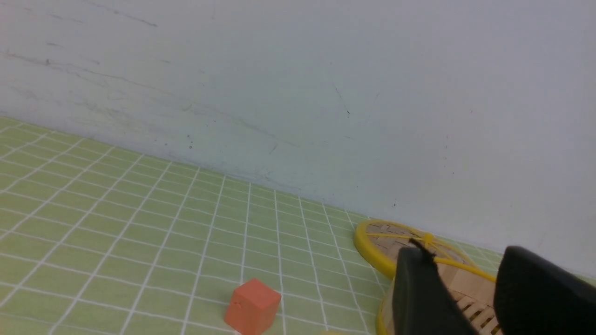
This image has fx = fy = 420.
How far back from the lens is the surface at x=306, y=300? 468 mm
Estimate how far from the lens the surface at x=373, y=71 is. 723 mm
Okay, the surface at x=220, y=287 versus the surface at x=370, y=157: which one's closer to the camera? the surface at x=220, y=287
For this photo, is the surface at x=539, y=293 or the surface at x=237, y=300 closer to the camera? the surface at x=539, y=293
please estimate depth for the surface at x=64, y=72 673 mm
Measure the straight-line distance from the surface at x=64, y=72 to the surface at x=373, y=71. 503 mm
